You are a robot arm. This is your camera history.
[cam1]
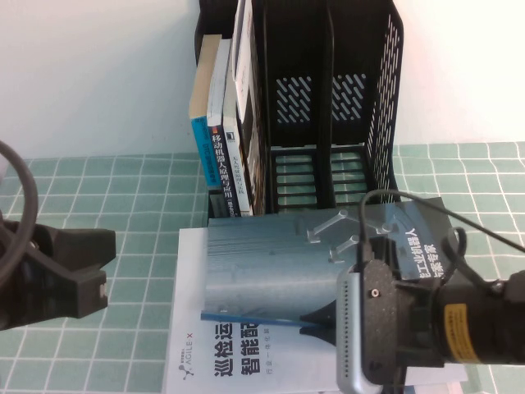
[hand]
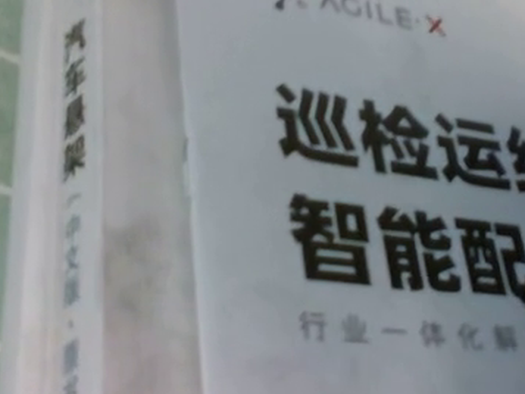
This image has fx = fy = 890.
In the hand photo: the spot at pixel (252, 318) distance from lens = 156 millimeters.
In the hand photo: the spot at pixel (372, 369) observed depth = 159 millimeters.
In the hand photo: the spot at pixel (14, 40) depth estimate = 295 millimeters.
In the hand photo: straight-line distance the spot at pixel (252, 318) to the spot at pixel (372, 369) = 24 millimeters.
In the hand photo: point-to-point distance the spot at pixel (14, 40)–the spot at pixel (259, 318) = 176 millimeters.
